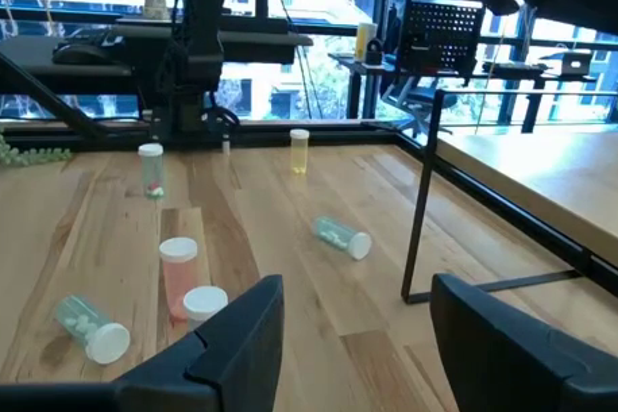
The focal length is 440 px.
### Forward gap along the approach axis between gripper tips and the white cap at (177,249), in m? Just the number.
0.190

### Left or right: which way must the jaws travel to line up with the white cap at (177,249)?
left

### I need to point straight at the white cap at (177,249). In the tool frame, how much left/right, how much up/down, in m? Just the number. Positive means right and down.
[-0.116, 0.076]

